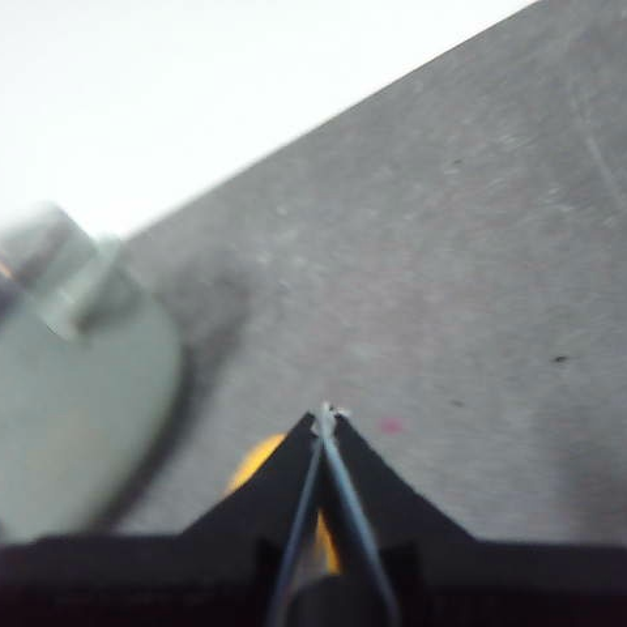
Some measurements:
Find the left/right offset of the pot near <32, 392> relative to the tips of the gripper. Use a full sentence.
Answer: The TCP must translate sideways to align with the pot near <32, 392>, by 159 mm to the left.
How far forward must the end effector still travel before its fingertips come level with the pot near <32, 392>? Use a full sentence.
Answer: The axial distance from the jaws to the pot near <32, 392> is 174 mm.
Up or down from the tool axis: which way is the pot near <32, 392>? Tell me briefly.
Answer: You'd move down.
